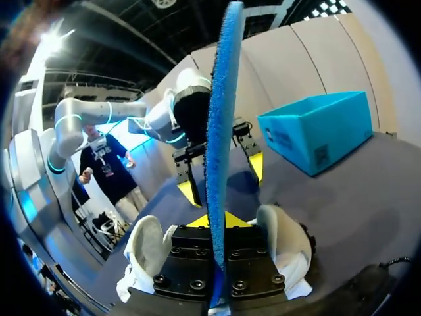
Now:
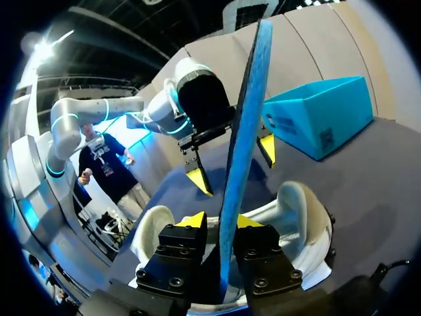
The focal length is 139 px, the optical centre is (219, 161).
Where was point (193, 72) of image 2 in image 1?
[189, 88]
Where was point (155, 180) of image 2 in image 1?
[154, 185]
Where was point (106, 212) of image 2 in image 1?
[104, 213]
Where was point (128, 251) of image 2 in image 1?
[120, 254]
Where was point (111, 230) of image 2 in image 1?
[107, 230]
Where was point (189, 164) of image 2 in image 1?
[181, 176]
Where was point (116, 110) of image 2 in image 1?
[118, 115]
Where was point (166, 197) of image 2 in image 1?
[161, 204]
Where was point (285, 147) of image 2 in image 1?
[281, 162]
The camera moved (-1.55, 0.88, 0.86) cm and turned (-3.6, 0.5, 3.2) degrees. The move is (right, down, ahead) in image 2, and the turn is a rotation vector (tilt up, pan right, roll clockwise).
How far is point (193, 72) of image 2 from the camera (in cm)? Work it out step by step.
In image 1: (189, 88)
Lens distortion: too large to triangulate
Depth: about 16.3 cm
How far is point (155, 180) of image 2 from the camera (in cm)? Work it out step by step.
In image 1: (154, 185)
Lens distortion: too large to triangulate
Depth: about 212.2 cm
